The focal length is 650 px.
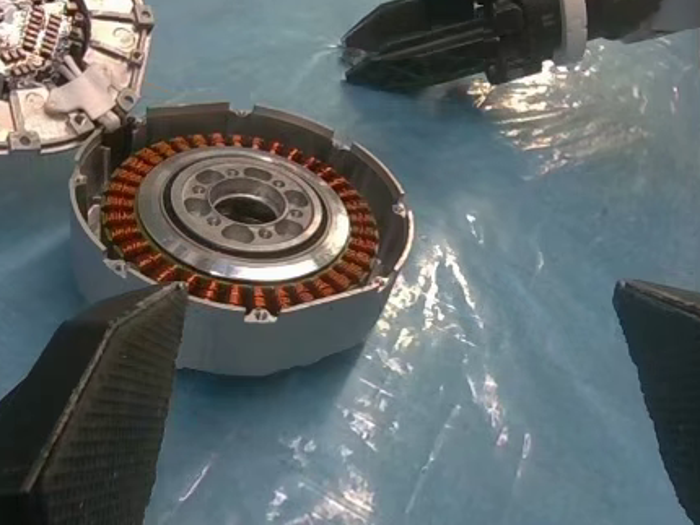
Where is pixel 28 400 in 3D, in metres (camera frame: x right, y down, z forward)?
(-0.034, 0.015, 0.066)

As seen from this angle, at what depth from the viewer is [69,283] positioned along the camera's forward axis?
0.188 metres

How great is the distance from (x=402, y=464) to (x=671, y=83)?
42.6cm

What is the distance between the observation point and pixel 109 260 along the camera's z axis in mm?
156

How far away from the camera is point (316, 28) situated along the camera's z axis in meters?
0.382

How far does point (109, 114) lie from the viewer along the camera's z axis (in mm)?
182

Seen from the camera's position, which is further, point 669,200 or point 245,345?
point 669,200

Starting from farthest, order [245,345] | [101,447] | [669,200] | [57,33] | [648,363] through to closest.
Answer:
[669,200] → [57,33] → [245,345] → [648,363] → [101,447]

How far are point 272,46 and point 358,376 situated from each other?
225 mm

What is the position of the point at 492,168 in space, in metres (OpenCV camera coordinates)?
(0.070, -0.046, 0.312)

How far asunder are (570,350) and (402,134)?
0.137 metres

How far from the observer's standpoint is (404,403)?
19.0cm

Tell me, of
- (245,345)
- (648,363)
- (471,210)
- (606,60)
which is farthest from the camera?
(606,60)

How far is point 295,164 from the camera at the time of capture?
0.685ft

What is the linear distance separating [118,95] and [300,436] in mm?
114

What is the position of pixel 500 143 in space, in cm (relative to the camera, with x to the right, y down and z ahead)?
(7.9, -6.2, 33.3)

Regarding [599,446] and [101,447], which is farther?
[599,446]

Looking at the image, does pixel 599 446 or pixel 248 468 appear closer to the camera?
pixel 248 468

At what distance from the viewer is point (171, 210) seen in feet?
0.583

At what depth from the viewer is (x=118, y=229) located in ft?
0.550

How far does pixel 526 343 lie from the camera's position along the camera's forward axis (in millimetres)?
226

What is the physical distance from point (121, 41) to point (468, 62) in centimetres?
18.5

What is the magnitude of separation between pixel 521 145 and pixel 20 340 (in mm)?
260
